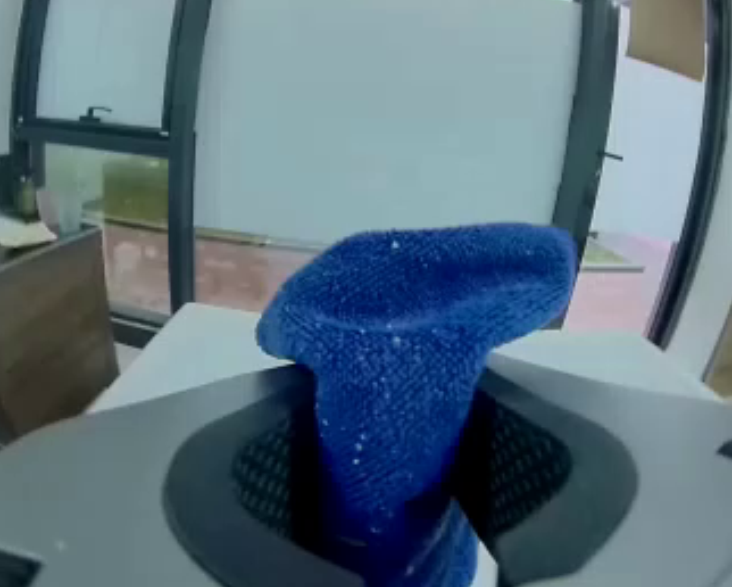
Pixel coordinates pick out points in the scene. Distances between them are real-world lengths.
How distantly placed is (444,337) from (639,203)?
1819 mm

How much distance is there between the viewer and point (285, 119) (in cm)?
115.9

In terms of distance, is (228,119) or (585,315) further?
(585,315)

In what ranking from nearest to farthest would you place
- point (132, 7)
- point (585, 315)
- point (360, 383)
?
point (360, 383)
point (132, 7)
point (585, 315)

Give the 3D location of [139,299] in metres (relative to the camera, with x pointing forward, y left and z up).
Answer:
(1.563, 1.094, -0.078)

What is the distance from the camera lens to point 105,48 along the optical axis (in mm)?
998

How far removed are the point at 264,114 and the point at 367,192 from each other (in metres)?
0.500

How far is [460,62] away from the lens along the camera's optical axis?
3.468 ft

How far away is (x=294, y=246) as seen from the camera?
4.645 ft

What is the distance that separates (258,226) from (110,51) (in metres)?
0.990

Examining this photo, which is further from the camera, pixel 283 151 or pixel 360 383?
pixel 283 151

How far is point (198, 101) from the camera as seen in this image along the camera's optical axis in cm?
111.8

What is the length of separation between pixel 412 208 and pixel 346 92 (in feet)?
1.724

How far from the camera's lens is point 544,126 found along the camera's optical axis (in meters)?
1.172

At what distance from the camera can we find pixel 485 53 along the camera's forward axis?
3.405 ft

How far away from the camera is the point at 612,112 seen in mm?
1120

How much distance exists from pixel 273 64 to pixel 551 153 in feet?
3.894

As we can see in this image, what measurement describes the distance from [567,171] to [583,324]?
866 mm

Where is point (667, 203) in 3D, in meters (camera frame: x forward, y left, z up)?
(1.320, -1.502, 0.351)

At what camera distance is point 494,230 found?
8.5 centimetres

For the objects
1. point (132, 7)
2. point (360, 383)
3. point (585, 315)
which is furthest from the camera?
point (585, 315)

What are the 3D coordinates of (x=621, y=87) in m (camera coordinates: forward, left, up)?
(1.067, -1.123, 0.823)

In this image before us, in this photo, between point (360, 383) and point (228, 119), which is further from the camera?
point (228, 119)
